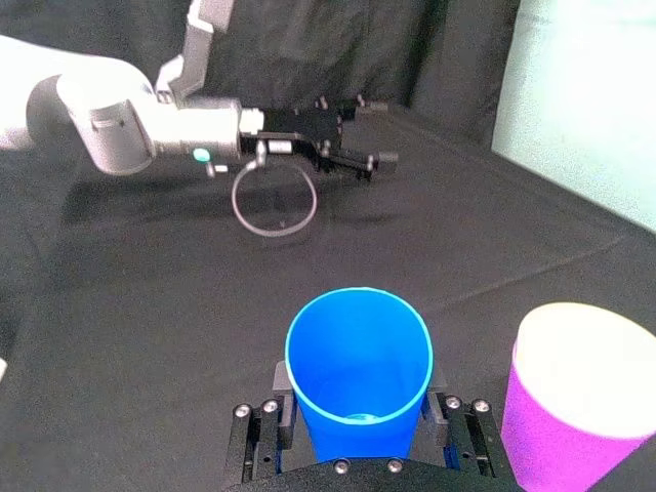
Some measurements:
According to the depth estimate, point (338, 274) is 37.8 cm from the camera.
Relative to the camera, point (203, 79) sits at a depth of 33.4 cm.
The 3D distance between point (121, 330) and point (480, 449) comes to 28.7 cm.
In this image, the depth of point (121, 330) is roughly 32.4 cm.
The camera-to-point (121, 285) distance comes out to 37.1 cm.
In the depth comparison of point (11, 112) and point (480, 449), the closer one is point (480, 449).
